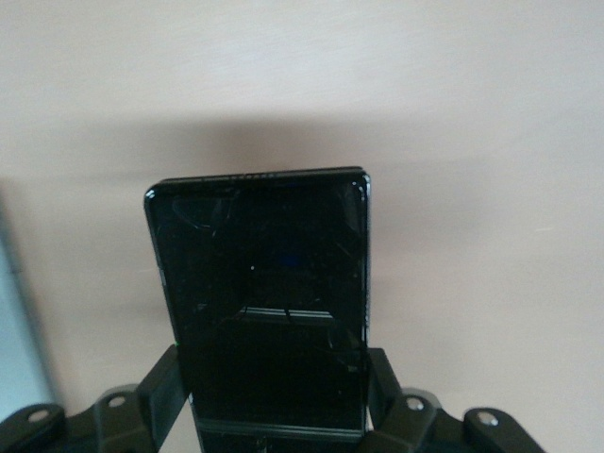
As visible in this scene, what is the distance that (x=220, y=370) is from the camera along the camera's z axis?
0.13 m

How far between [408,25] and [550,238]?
146 mm

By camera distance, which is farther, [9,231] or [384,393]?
[9,231]

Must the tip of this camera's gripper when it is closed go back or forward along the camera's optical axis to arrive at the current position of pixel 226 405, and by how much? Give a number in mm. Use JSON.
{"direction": "back", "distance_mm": 26}

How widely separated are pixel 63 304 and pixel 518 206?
0.27 m

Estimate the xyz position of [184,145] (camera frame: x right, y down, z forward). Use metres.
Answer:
(-0.061, -0.042, 0.185)

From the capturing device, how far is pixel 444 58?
0.585 ft

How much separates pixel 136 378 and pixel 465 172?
23.3cm

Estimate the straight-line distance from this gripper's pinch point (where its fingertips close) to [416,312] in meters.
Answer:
0.10

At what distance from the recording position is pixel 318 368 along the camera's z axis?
0.13m

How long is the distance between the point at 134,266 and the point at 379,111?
0.516 feet

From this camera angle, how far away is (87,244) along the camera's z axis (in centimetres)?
19.9

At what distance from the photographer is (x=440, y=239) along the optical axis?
210 mm

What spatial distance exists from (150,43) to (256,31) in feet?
0.16

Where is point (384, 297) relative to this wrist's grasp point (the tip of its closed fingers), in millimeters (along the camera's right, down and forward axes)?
(59, -18, 56)

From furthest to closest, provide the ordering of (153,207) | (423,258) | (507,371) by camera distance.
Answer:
(507,371) > (423,258) > (153,207)

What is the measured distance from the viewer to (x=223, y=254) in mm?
119

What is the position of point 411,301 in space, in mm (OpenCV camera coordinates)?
(65, 45, 222)

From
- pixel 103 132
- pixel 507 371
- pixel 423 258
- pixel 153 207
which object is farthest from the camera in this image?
pixel 507 371

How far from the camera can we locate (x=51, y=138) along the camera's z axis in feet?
0.59

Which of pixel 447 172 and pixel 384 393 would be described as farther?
pixel 447 172

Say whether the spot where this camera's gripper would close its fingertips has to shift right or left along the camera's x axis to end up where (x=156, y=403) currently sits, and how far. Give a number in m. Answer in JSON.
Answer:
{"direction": "left", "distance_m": 0.039}

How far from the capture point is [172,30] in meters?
0.17

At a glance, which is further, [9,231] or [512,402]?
[512,402]

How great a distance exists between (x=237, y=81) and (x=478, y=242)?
0.522 feet

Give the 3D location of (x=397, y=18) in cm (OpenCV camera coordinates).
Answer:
(4.4, -9.9, 17.2)

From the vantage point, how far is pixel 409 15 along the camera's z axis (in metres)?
0.17
